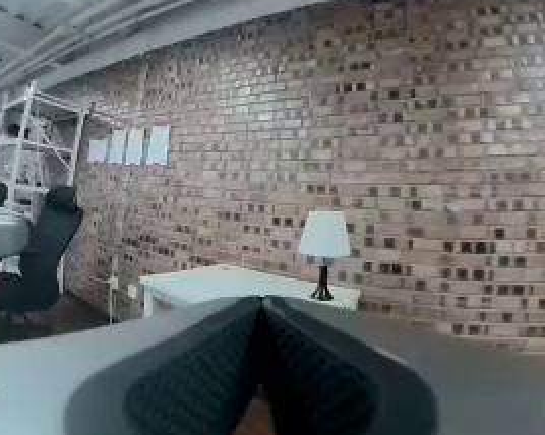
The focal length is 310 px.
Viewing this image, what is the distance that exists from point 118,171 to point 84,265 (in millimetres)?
906

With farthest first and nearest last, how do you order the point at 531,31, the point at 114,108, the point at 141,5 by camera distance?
the point at 114,108, the point at 141,5, the point at 531,31

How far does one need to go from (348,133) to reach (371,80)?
293 mm

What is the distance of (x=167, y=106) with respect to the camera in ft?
6.598

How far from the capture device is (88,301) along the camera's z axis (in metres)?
2.422

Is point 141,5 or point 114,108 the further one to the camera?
point 114,108

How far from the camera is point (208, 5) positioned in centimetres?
185.6

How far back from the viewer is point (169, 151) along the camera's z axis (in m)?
1.984

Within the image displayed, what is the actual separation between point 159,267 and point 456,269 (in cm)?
170.6

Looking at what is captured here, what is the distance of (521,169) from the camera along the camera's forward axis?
107.6 centimetres

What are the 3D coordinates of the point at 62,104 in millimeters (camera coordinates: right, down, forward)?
(-1945, -936, 2339)

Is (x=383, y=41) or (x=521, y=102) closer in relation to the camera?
(x=521, y=102)

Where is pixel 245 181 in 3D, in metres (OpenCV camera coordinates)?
(-0.154, -0.195, 1.707)

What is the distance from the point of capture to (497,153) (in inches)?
44.13

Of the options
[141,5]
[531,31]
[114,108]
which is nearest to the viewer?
[531,31]

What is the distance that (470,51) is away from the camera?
3.713ft

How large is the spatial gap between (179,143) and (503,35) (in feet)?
6.406

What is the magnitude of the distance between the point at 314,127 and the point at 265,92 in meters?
0.383

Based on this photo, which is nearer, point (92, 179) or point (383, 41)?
point (383, 41)

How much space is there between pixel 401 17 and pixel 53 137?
135.74 inches

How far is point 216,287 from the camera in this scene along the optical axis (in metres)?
1.258

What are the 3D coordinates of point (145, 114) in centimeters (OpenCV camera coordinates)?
(-97.5, -74.5, 212.7)

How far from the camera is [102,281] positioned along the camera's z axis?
232.2cm
